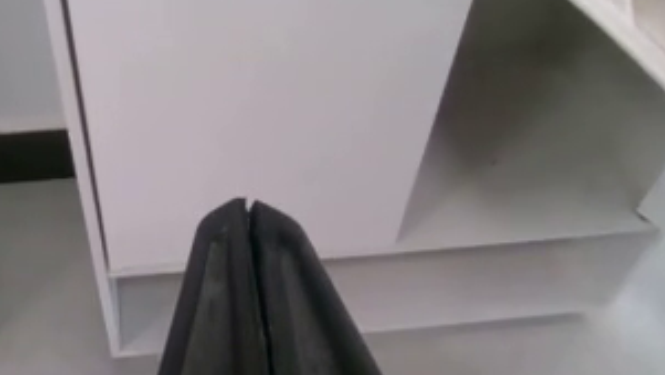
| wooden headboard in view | N |
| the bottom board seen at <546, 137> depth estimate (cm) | 58.4 |
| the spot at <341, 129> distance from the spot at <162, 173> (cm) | 10.1 |
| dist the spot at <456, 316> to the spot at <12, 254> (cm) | 36.8 |
